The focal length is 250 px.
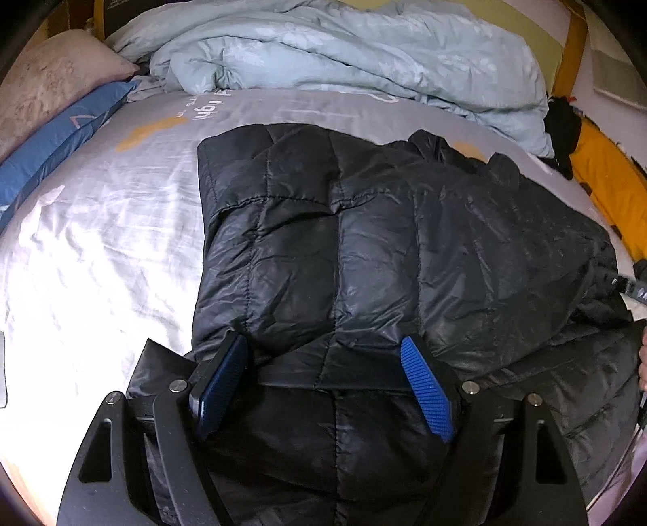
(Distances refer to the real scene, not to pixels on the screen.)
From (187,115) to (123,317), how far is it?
1.249ft

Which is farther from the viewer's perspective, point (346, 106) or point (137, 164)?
point (346, 106)

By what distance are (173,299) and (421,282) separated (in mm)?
154

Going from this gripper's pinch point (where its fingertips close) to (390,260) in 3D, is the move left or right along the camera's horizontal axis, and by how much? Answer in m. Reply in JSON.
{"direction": "right", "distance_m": 0.036}

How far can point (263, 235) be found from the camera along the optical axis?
119 mm

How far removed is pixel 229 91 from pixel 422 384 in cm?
57.3

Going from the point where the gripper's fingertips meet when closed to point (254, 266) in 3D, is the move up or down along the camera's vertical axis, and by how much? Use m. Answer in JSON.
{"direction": "up", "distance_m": 0.036}

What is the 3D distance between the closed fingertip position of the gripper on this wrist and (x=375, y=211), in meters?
0.074

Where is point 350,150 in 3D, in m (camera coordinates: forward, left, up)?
(0.160, -0.020, 0.084)

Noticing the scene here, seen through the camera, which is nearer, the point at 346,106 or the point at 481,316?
the point at 481,316

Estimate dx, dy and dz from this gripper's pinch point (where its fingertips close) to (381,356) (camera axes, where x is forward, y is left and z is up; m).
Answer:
(-0.020, -0.028, -0.006)

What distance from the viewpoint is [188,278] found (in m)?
0.155

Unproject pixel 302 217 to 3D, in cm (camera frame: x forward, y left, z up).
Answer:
(12.7, 1.0, 2.7)

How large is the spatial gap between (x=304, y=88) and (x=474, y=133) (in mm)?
376

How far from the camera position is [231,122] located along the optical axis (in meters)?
0.317

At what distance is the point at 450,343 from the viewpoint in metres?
0.112

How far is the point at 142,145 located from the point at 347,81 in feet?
1.340

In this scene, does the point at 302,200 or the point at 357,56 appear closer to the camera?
the point at 302,200

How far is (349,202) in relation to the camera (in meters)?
0.136

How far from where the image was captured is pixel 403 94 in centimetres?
44.1

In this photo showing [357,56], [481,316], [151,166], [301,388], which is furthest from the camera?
[357,56]

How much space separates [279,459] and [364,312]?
77mm

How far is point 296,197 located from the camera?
0.420 ft

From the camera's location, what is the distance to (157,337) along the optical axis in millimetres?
128

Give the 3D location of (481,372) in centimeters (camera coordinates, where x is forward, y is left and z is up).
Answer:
(10.1, -8.1, -5.2)

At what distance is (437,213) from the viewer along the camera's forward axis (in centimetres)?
14.1

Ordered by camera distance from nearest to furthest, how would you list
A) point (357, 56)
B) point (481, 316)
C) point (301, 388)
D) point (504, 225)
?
1. point (301, 388)
2. point (481, 316)
3. point (504, 225)
4. point (357, 56)
